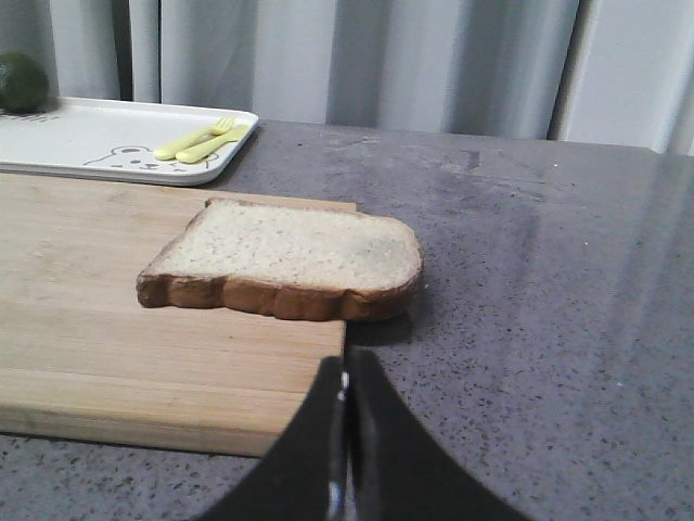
Prompt: Which of the wooden board near (100, 368) and the bread near (254, 257) is closer to the fingertips of the robot arm?
Response: The wooden board

